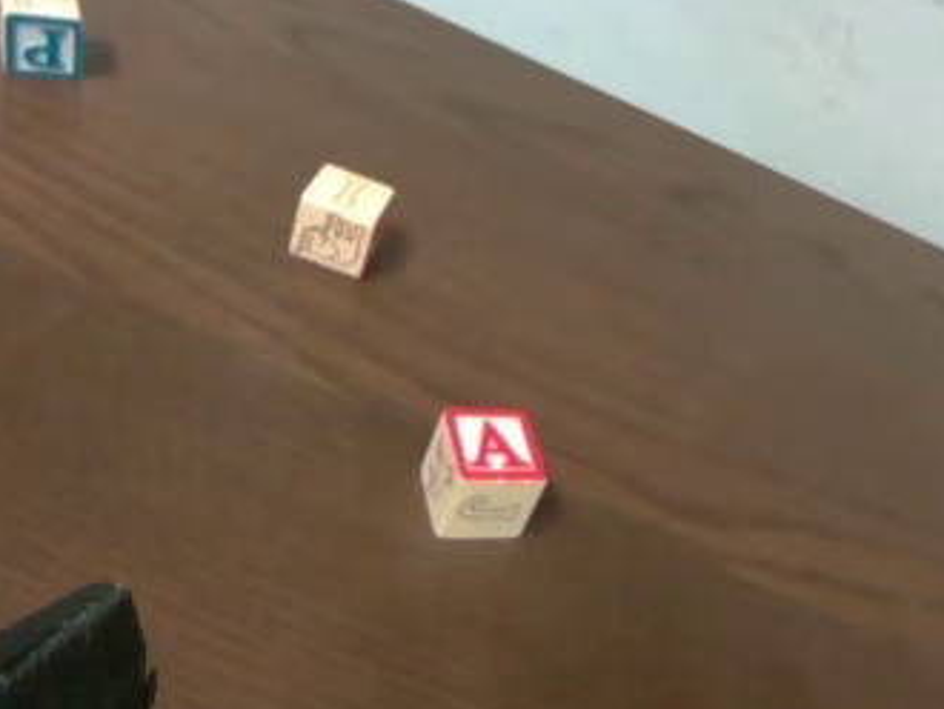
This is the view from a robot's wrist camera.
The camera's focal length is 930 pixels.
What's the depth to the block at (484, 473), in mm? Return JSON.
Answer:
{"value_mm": 284}
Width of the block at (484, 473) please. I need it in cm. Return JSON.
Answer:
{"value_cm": 4.2}
